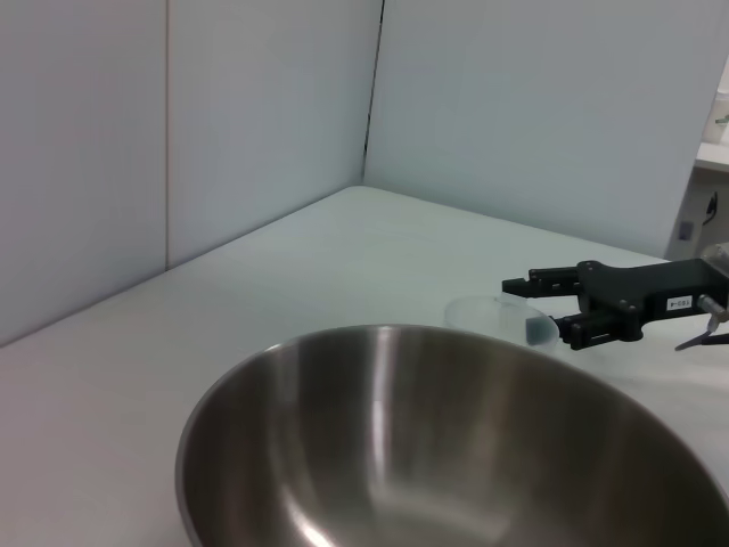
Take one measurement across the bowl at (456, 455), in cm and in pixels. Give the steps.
Actual size ≈ 21.6 cm
Edge pixels: (182, 436), (676, 436)
Size in the image = 676 - 182 = 494 px
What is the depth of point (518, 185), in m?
0.866
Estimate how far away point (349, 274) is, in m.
0.666
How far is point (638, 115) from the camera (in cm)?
77.9
